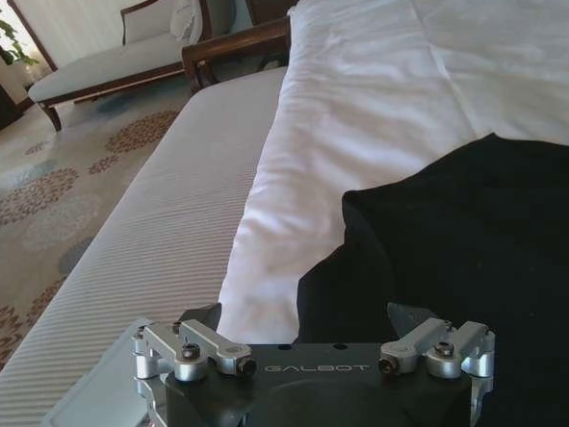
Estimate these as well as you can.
### camera to the black cloth at pixel (477, 247) distance pls
about 31.0 centimeters

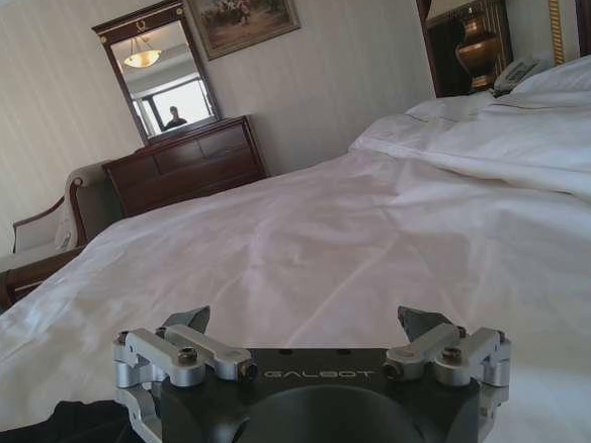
### camera to the shirt at pixel (58, 433) distance pls
about 41.3 centimeters

